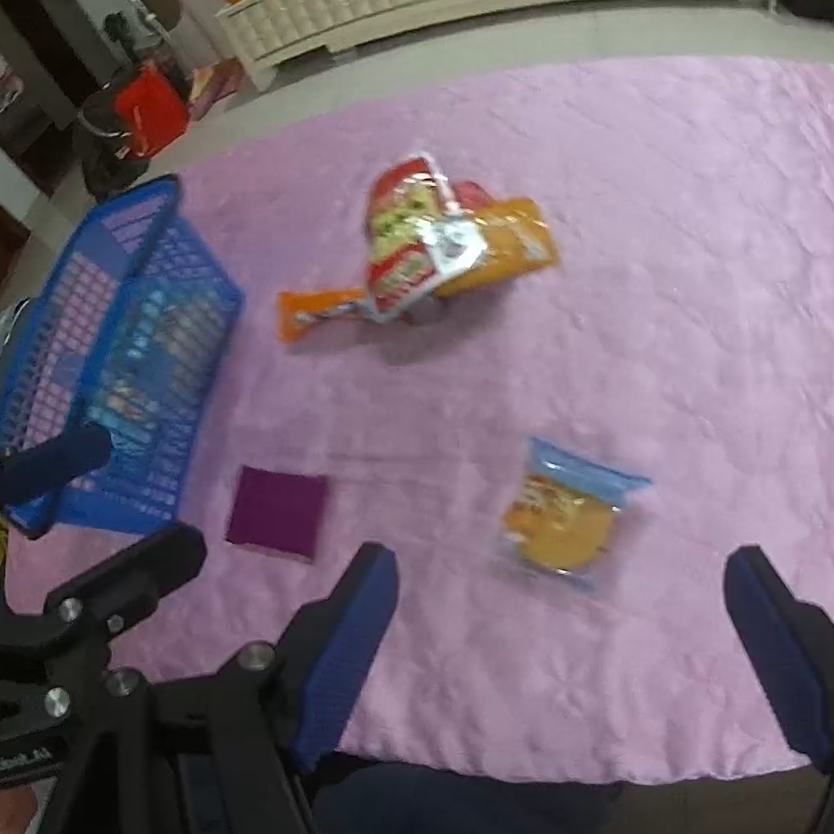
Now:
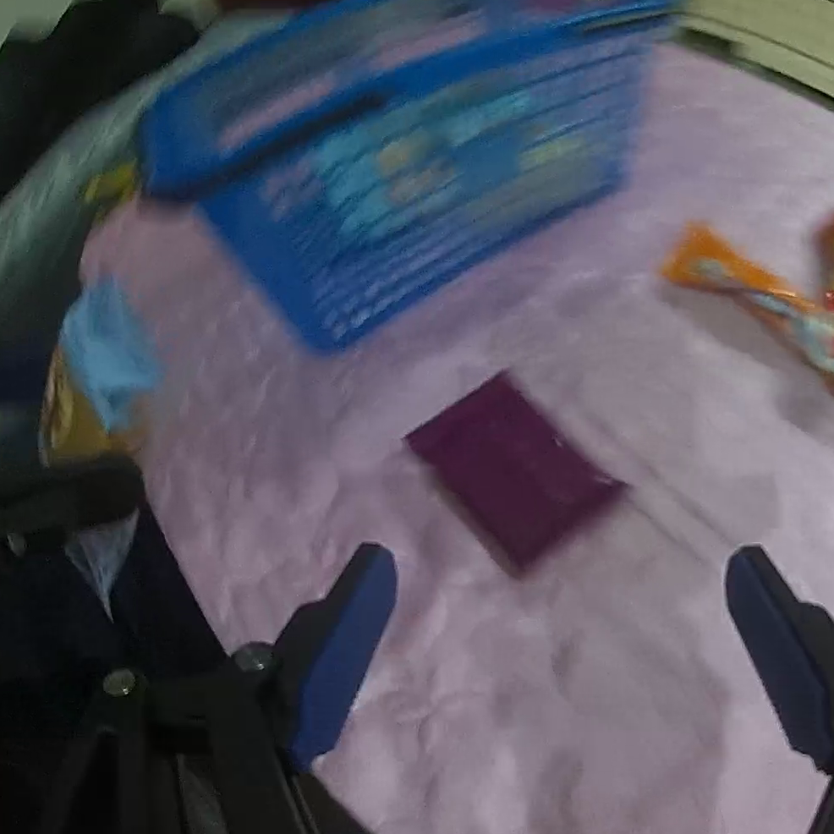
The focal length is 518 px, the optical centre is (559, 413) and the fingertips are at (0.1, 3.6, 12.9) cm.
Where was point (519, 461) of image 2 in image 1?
[278, 503]
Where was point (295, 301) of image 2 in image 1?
[135, 521]
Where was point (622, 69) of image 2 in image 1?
[185, 243]
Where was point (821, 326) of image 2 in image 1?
[367, 300]
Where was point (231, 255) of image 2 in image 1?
[89, 522]
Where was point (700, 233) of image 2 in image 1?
[287, 299]
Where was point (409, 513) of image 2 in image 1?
[255, 573]
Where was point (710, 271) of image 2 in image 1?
[303, 318]
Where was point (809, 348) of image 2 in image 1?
[372, 316]
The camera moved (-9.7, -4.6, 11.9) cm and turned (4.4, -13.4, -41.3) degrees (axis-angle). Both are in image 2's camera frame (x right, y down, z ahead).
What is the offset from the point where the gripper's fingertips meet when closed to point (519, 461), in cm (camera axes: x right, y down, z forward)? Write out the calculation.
Match in image 1: (278, 503)
Lens distortion: too large to triangulate
Estimated depth: about 19.9 cm
Right of the camera = (x - centre x) * depth / focal length = (519 - 559) * 19.9 / 518 = -1.5 cm
Down from the camera = (y - centre y) * depth / focal length = (461 - 413) * 19.9 / 518 = 1.8 cm
Offset = (right, down, depth) - fingertips = (-1.5, 1.8, 19.9) - (0.1, 3.6, 12.9) = (-1.6, -1.8, 7.0) cm
Between the fingers? no
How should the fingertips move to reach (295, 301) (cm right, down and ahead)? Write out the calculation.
Match in image 1: (135, 521)
Lens distortion: too large to triangulate
Estimated depth: about 19.3 cm
Right of the camera: about -11.1 cm
Down from the camera: about -4.7 cm
Offset = (right, down, depth) - fingertips = (-11.1, -4.7, 19.3) - (0.1, 3.6, 12.9) = (-11.2, -8.3, 6.4) cm
Between the fingers? no
